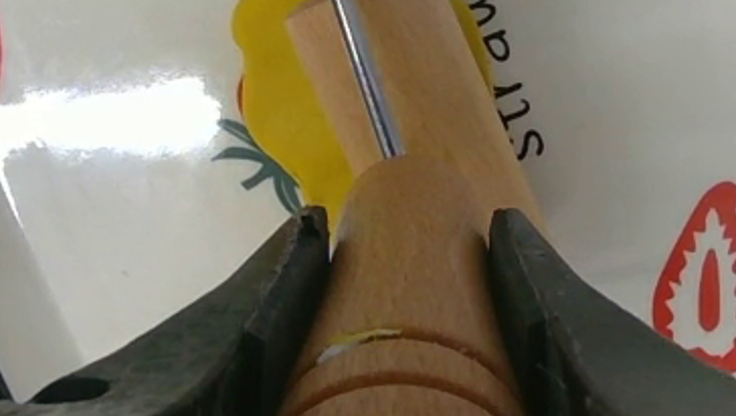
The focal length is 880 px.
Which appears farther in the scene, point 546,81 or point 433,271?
point 546,81

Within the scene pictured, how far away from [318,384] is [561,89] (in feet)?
0.578

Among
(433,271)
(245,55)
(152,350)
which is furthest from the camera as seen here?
(245,55)

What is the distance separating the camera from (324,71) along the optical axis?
218mm

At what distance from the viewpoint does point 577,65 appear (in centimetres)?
25.0

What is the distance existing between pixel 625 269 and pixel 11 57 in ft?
0.614

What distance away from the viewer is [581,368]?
82 mm

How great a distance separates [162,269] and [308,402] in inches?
6.66

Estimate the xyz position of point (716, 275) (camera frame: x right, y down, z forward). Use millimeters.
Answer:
(108, 21, 269)

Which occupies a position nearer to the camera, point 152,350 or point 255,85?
point 152,350

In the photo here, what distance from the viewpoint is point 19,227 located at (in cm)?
24.9

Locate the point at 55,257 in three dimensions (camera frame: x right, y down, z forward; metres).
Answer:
(-0.087, 0.013, 0.252)

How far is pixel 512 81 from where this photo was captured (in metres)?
0.250

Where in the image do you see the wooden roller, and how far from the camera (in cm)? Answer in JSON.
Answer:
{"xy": [405, 89], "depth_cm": 20.3}

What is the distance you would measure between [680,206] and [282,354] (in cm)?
18.6

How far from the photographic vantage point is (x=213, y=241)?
0.834 feet

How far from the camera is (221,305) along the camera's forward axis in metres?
0.102

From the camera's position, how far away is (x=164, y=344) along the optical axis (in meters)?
0.092

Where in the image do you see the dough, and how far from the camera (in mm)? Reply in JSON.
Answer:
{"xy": [278, 81], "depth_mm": 245}
